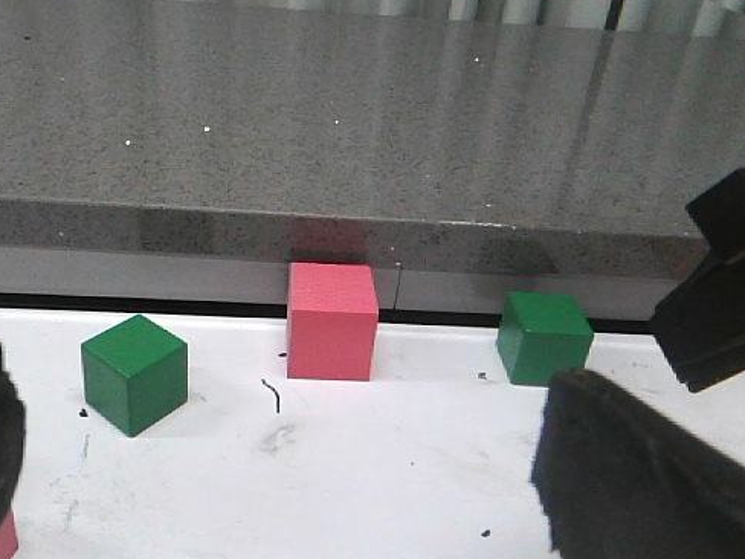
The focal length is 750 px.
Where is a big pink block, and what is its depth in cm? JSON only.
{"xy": [332, 309], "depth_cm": 49.9}
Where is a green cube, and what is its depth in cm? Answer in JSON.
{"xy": [135, 362], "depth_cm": 45.7}
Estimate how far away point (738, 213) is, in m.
0.20
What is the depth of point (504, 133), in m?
0.71
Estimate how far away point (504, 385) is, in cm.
53.8
